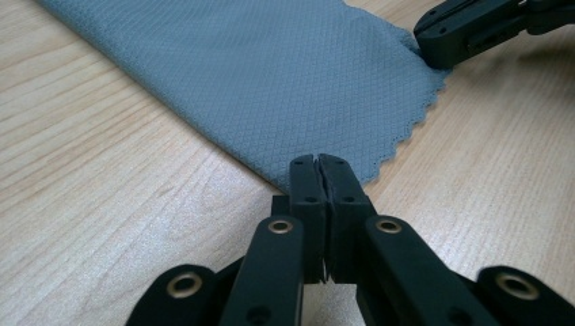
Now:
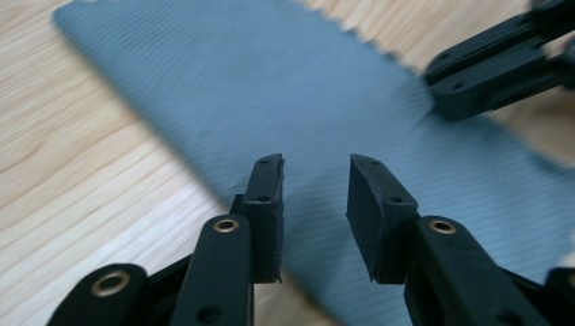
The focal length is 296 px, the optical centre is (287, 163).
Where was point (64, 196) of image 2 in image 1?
out of view
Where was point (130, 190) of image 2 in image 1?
[45, 104]
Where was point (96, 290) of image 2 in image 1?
on the gripper
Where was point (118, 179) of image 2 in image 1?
[34, 95]
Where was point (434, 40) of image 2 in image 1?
out of view
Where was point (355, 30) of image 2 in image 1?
out of view
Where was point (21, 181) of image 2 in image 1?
out of view
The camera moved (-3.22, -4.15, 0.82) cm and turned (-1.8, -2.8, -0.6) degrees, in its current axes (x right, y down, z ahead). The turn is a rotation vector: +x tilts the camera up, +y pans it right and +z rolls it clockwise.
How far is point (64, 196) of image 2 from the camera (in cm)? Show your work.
Same point in image 1: out of view, so can't triangulate
Depth ≈ 11.7 cm
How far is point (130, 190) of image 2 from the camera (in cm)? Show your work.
Same point in image 1: (45, 104)
Lens distortion: small
Without the rotation = (45, 104) rotated by (1.8, 2.8, 0.6) degrees = (67, 94)
Shift in y = 94 − 190 = -96 px
Pixels from centre = 94 − 163 = -69 px
Depth = (focal length × move down − pixels from centre × move ahead) / shift = (296 × (-4.15) − (-69) × 0.82) / (-96) = (-1228.4 − (-56.58)) / (-96) = -1171.82 / (-96) = 12.2 cm
